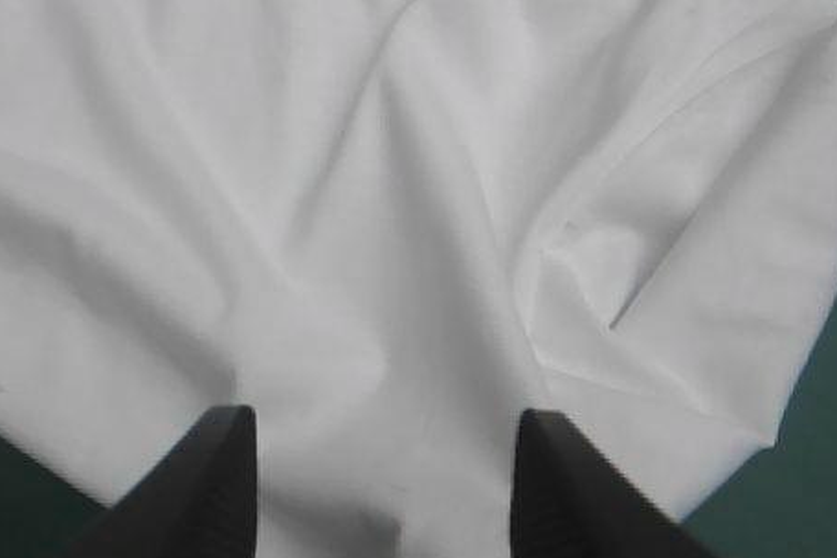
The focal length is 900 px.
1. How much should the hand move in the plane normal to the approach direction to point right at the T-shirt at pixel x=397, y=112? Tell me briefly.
0.5 centimeters to the right and 0.8 centimeters up.
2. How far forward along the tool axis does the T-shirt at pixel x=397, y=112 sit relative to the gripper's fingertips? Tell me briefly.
18.1 centimeters from the fingertips.
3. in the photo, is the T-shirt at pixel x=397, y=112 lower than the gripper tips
No.
